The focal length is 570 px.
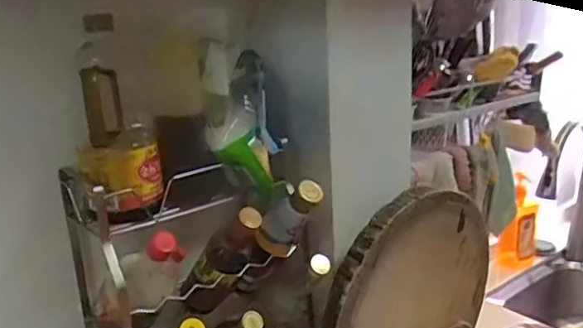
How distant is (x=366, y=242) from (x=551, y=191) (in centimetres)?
95.4

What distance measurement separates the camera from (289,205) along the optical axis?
0.80 meters

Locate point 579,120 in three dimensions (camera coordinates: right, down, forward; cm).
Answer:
(73.7, -11.1, 145.8)

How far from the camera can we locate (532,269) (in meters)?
1.60

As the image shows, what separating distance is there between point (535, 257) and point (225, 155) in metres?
1.18

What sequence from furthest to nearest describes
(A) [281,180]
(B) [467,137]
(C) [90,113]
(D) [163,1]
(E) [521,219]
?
1. (E) [521,219]
2. (B) [467,137]
3. (A) [281,180]
4. (D) [163,1]
5. (C) [90,113]

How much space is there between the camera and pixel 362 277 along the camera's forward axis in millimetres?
803

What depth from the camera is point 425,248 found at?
3.072 feet

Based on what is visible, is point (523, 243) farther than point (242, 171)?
Yes

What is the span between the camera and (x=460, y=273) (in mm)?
1044

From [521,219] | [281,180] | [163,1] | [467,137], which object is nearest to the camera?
[163,1]

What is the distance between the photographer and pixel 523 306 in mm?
1534

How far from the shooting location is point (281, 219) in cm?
81.8

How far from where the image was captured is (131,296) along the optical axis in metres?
0.70

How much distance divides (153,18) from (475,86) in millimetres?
832

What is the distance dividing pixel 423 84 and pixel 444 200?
1.167ft

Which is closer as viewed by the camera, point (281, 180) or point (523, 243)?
point (281, 180)

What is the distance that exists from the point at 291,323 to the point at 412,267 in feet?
0.70

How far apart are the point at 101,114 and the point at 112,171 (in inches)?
2.82

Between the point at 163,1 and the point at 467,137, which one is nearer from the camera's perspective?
the point at 163,1

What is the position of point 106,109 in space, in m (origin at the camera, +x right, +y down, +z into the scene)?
(-0.231, -0.068, 0.706)

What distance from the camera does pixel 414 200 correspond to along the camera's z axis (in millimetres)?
870

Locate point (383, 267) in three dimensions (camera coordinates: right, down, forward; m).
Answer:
(0.137, 0.155, 0.844)
